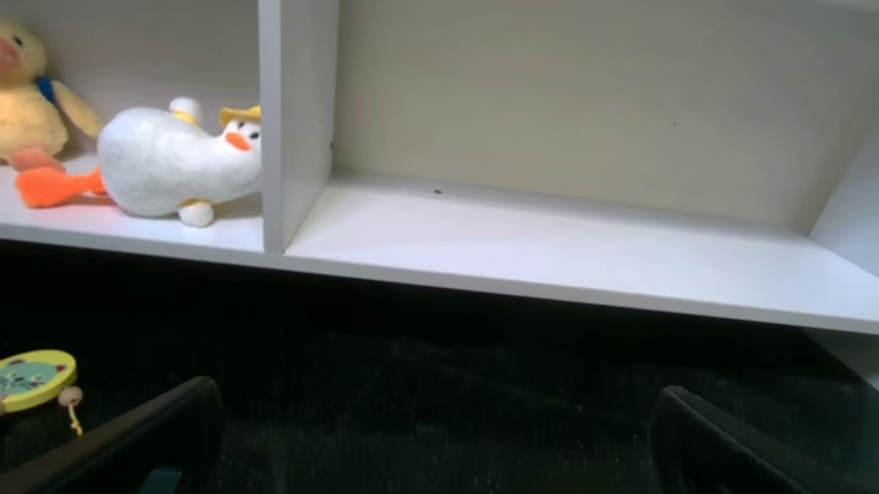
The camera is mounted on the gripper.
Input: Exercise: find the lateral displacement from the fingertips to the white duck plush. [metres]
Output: Left by 0.179 m.
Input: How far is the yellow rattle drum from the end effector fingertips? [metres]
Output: Approximately 0.318 m.
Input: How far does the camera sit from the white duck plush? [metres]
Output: Approximately 0.295 m.
